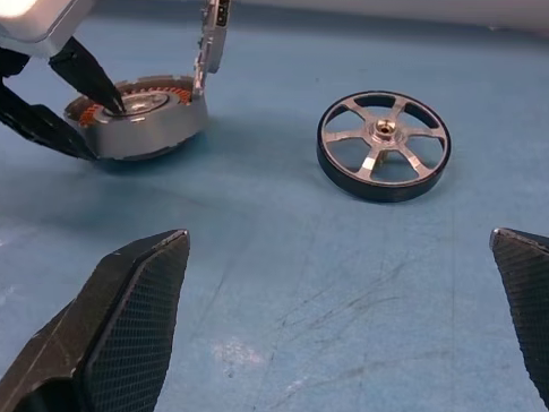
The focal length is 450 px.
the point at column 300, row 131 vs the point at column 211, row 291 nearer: point at column 211, row 291
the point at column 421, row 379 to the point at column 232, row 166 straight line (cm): 21
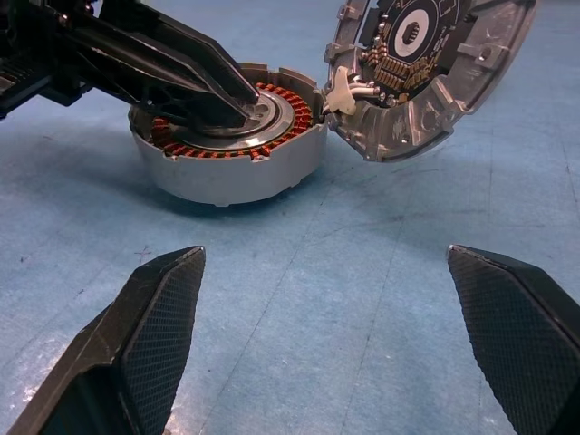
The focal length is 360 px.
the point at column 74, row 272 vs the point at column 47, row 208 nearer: point at column 74, row 272
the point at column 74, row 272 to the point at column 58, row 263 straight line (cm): 1
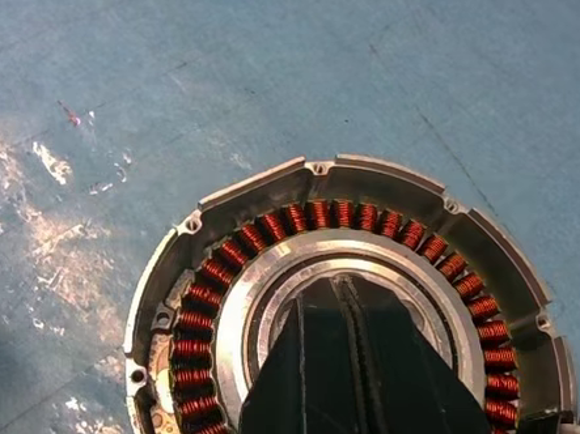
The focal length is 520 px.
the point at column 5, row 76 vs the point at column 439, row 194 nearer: point at column 439, row 194
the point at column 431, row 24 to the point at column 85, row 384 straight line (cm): 19
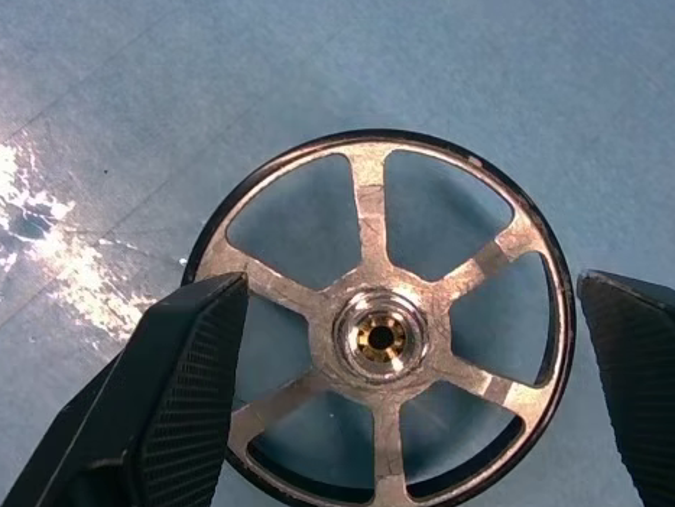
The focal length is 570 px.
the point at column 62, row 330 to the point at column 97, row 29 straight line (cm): 8
